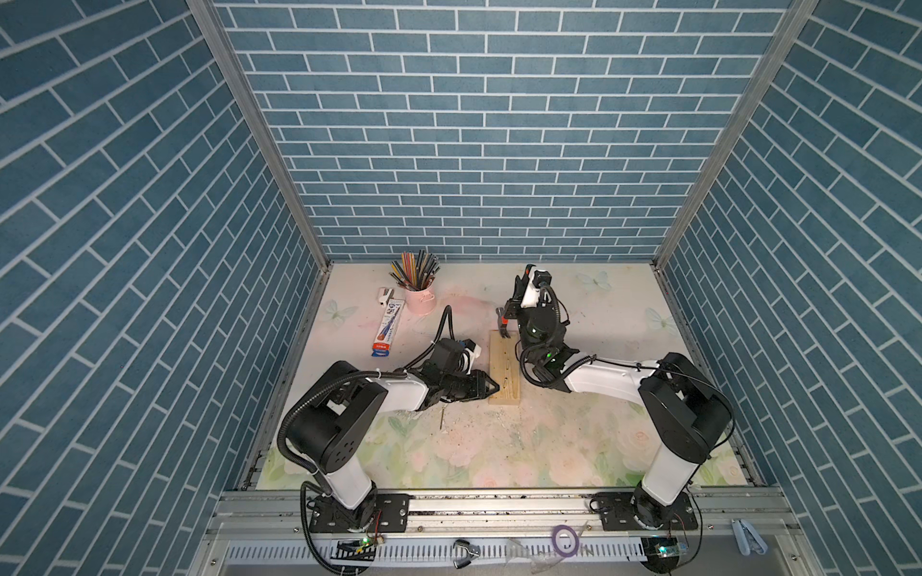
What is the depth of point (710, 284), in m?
1.01
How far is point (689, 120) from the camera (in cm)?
90.1
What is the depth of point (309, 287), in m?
1.20
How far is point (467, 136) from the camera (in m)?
0.93
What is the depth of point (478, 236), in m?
1.19
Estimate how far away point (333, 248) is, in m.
1.24
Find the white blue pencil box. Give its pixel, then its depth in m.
(382, 342), 1.009 m
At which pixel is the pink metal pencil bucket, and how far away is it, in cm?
(419, 303), 103.2 cm
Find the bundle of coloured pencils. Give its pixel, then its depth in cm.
(411, 271), 104.4 cm
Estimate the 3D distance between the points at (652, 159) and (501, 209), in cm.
44.2
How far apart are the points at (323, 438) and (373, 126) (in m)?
0.77
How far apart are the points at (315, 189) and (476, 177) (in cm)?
47.9
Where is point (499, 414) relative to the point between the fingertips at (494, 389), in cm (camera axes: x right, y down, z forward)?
1.3, 6.0, -1.2
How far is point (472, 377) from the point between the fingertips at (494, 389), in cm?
10.3
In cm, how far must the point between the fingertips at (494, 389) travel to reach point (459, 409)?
10.4
